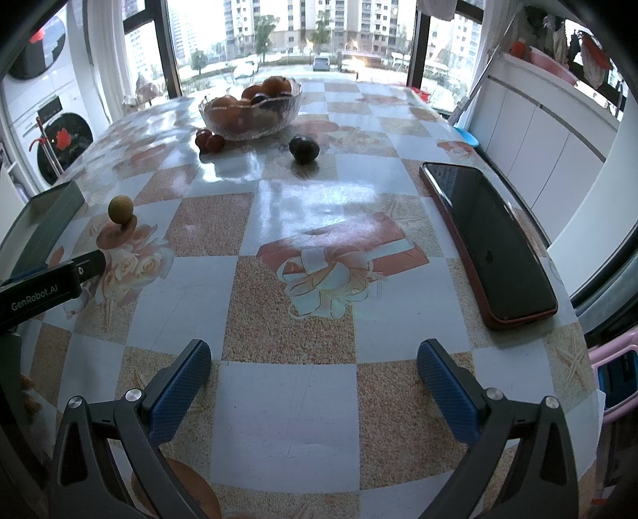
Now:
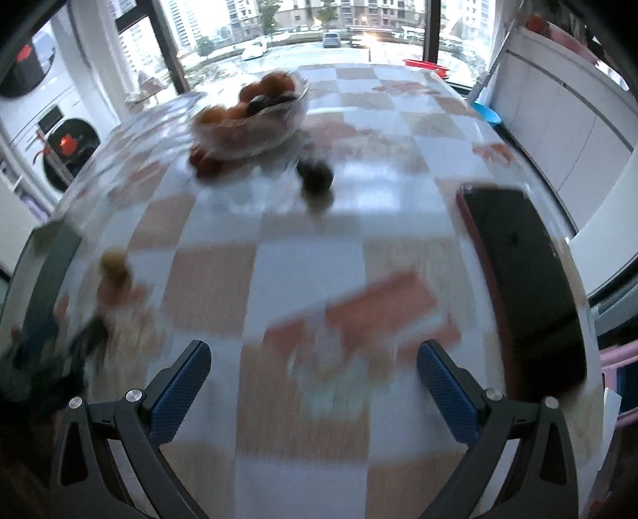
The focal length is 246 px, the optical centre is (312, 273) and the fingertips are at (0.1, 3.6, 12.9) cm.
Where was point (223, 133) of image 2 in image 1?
[230, 118]
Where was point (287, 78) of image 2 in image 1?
[285, 81]
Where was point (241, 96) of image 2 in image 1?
[244, 94]
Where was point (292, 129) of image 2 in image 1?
[285, 122]
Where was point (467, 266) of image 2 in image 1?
[429, 216]
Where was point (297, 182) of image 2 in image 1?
[288, 158]
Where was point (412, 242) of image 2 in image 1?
[381, 197]
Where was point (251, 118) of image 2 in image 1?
[255, 106]
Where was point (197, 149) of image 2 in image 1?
[204, 131]
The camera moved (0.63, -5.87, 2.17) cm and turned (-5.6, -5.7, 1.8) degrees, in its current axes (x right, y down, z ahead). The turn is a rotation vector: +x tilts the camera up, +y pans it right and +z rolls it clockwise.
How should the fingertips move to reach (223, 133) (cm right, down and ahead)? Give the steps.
Match in image 1: (230, 118)
Lens distortion: too large to triangulate
Depth by eye ~ 17.9 cm
Right of the camera ~ -7.7 cm
Down from the camera ~ -12.2 cm
Offset = (right, down, depth) - fingertips = (-7.7, -12.2, 17.9) - (0.1, 3.6, 12.9) = (-7.8, -15.8, 5.0) cm
Between the fingers? no
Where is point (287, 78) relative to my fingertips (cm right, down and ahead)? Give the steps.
Match in image 1: (285, 81)
Lens distortion: too large to triangulate
Depth by eye ~ 18.9 cm
Right of the camera ~ -2.6 cm
Down from the camera ~ -19.6 cm
Offset = (right, down, depth) - fingertips = (-2.6, -19.6, 18.9) - (0.1, 3.6, 12.9) = (-2.7, -23.2, 6.0) cm
Between the fingers? no
